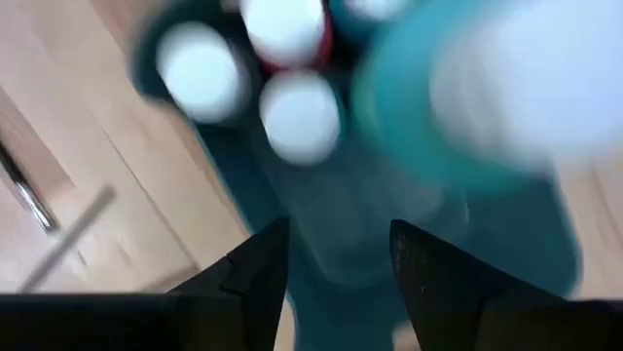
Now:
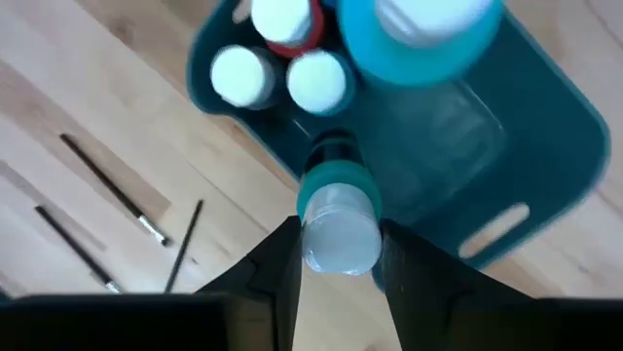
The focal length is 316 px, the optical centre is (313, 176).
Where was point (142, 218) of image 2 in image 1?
[23, 188]
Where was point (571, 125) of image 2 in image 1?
[546, 246]
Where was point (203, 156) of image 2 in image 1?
[131, 138]
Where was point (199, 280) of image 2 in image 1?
[80, 281]
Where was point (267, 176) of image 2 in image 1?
[203, 186]
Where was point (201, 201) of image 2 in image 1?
[112, 191]
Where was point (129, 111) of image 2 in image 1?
[45, 51]
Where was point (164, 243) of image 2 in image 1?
[47, 228]
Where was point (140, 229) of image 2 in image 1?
[18, 202]
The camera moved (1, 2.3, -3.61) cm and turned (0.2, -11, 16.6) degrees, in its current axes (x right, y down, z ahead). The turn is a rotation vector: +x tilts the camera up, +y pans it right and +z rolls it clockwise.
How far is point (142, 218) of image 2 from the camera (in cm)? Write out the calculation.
In image 1: (23, 188)
Lens distortion: small
Without the rotation = (23, 188) rotated by (-0.2, 11, -16.6) degrees = (131, 251)
Parallax in y = 251 - 218 = 33 px
Pixels from centre = 251 - 176 = 75 px
Depth = (focal length × move down - pixels from centre × move ahead) / parallax = (316 × 2.3 - 75 × (-3.61)) / 33 = (726.8 - (-270.75)) / 33 = 997.55 / 33 = 30.2 cm
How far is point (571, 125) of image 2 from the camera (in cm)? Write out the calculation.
In image 1: (546, 246)
Lens distortion: small
Without the rotation = (546, 246) rotated by (-0.2, 11, -16.6) degrees = (670, 168)
Parallax in x = 670 - 571 = 99 px
Pixels from centre = 670 - 313 = 357 px
Depth = (focal length × move right - pixels from centre × move ahead) / parallax = (316 × 1 - 357 × (-3.61)) / 99 = (316 - (-1288.77)) / 99 = 1604.77 / 99 = 16.2 cm
